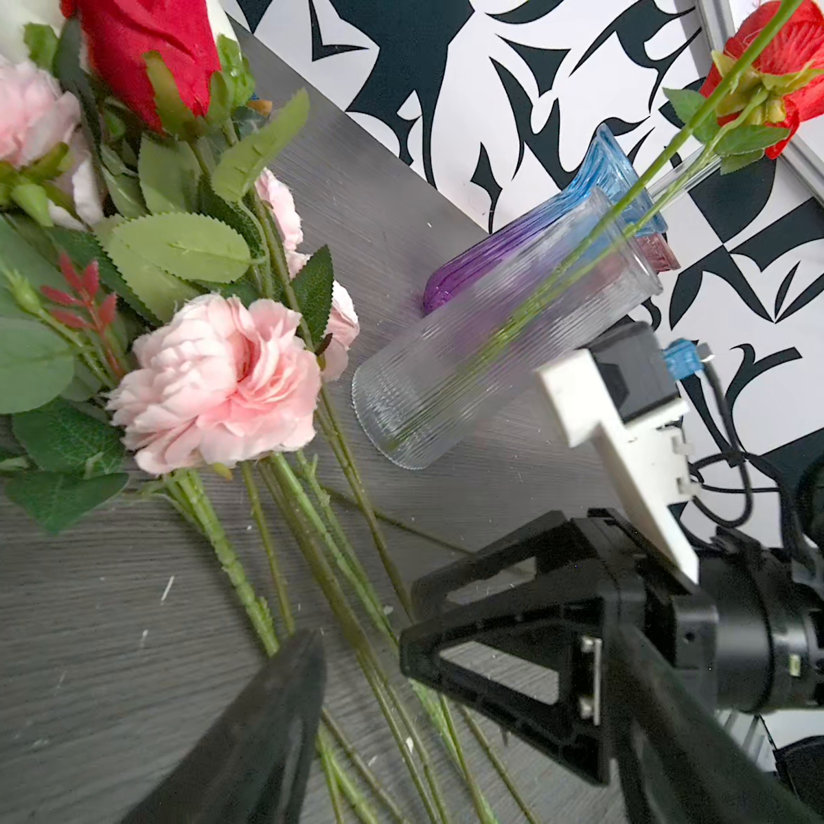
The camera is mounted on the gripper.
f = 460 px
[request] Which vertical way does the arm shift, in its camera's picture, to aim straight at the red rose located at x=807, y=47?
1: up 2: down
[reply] 1
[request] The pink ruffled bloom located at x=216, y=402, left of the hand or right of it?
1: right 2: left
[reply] 2
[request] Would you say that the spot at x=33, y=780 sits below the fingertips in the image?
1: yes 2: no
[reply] 1
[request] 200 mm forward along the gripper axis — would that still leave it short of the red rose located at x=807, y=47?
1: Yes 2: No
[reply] 1
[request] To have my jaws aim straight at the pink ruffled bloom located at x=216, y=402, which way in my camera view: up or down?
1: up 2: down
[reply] 1
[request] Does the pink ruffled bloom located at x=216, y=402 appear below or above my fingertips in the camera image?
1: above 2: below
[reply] 1
